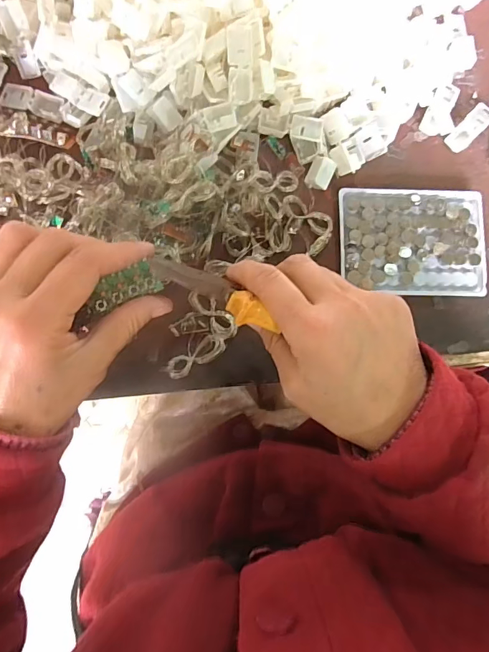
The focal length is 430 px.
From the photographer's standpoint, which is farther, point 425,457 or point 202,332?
point 202,332

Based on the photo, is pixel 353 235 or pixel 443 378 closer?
pixel 443 378

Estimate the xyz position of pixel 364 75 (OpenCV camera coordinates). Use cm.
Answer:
(10.5, -22.1, 36.1)

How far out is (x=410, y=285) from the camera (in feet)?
1.223

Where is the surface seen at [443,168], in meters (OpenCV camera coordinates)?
(0.183, -0.145, 0.385)

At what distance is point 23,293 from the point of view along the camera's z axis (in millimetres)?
203

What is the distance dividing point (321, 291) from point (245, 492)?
24.1 cm

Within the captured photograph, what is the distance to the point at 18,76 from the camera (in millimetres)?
354

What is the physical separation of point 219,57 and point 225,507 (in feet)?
1.259

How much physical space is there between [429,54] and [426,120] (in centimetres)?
6.2

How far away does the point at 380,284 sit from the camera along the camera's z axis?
1.214ft

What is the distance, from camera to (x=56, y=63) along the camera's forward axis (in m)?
0.345

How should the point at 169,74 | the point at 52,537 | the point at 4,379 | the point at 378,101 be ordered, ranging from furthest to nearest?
the point at 52,537
the point at 378,101
the point at 169,74
the point at 4,379

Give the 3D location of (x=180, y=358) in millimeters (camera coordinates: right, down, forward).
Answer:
(-52, 25, 351)

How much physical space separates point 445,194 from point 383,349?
224 millimetres

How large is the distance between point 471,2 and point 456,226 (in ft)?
0.737

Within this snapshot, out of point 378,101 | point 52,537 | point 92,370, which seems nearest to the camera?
point 92,370

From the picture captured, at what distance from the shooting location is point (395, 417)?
0.754 feet

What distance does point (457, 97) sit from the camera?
38.3 centimetres

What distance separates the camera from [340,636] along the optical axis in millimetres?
221

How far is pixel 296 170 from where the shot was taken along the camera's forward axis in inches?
14.35

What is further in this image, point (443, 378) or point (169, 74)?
point (169, 74)

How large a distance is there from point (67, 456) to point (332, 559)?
897 mm
